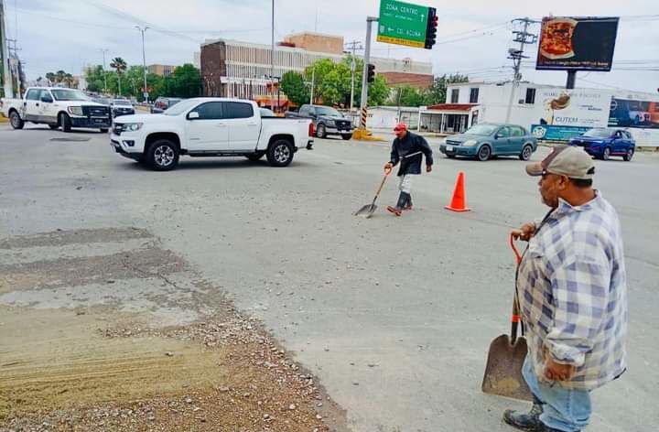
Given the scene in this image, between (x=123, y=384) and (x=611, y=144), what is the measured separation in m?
29.7

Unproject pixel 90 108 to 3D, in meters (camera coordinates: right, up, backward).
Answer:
(-10.93, 4.91, -22.73)

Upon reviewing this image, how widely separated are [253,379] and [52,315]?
2.10 metres

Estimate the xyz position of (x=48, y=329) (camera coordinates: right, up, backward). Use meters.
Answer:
(-2.28, -0.92, -4.05)

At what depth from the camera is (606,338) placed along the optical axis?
2311mm

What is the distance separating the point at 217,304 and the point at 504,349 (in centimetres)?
266

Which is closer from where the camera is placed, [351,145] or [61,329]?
[61,329]

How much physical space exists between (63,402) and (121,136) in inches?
413

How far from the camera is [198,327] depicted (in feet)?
13.8

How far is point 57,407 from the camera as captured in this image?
302 centimetres

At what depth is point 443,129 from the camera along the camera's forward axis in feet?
192

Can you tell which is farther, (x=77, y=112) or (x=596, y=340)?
(x=77, y=112)

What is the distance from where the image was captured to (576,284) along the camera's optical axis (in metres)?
2.16

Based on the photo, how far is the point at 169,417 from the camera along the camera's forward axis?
2.96 metres

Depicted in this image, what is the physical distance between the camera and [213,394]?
10.6 feet

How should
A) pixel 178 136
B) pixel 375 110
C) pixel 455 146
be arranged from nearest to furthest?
pixel 178 136 → pixel 455 146 → pixel 375 110

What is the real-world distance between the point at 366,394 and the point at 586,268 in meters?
1.75

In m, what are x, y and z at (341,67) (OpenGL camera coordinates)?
(1.91, 22.93, -76.75)

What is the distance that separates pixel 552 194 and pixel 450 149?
19.4 metres

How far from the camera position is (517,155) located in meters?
22.8

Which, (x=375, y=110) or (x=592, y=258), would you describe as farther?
(x=375, y=110)

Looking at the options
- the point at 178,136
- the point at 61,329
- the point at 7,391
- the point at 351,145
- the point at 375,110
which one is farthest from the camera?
the point at 375,110

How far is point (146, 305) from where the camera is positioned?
15.1 ft
